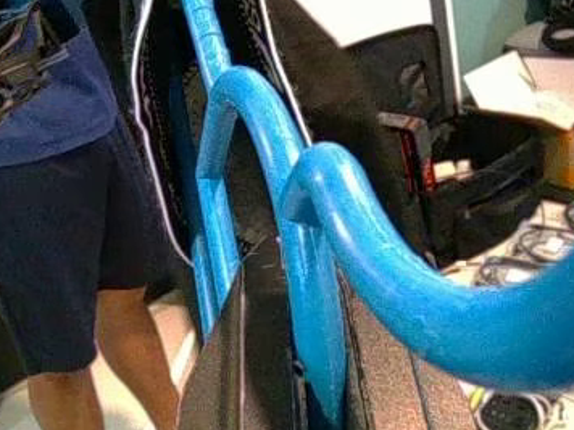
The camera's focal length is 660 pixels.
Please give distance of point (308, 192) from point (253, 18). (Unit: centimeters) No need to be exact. 10 cm
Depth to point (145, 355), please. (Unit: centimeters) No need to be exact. 115 cm
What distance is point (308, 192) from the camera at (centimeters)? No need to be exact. 7 cm
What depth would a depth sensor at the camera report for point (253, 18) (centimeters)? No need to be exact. 15 cm
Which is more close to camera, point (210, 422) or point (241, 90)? point (210, 422)
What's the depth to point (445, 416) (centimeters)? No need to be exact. 7 cm
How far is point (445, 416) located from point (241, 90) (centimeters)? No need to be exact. 5 cm
